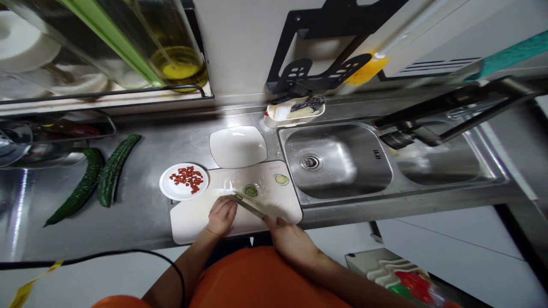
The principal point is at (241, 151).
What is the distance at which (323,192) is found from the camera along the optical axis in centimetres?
60.4

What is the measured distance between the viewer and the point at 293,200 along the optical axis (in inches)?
16.66

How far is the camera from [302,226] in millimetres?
446

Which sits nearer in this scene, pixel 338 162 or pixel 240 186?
pixel 240 186

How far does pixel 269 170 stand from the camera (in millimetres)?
446

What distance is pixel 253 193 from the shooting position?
1.392 ft

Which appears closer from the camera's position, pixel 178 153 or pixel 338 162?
pixel 178 153

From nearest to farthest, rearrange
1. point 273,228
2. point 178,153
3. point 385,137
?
point 273,228
point 385,137
point 178,153

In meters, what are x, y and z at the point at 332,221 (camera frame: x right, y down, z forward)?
(0.297, 0.302, 0.444)

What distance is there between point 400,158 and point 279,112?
67.6cm

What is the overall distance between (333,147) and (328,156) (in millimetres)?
63

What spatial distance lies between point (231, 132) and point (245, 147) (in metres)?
0.080

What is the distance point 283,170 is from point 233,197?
192 mm

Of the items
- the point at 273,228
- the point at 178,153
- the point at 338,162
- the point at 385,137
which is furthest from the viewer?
the point at 338,162

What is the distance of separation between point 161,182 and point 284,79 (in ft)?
1.605

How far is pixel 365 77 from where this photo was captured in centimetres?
31.2

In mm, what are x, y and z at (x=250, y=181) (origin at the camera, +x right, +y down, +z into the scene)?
(32, 127, 438)

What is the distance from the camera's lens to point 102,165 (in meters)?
0.453

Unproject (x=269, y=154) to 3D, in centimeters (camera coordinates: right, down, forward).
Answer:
(9.8, 1.6, 45.9)

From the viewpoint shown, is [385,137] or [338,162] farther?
[338,162]

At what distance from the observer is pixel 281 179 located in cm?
43.7

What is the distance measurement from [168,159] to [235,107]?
1.092ft

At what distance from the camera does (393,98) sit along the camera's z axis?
50.2 cm
